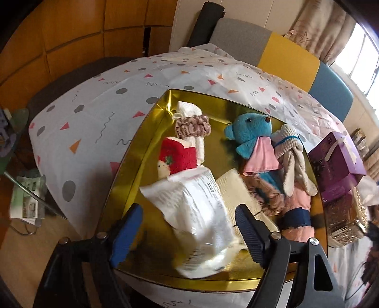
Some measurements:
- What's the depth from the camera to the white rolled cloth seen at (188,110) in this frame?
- About 8.4in from the camera.
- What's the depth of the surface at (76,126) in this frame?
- About 8.8in from the camera.
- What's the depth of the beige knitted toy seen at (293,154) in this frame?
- About 7.0in from the camera.
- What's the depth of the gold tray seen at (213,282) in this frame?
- About 4.7in from the camera.
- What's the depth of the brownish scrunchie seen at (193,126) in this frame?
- About 7.9in from the camera.
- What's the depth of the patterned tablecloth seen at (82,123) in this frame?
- About 9.1in from the camera.
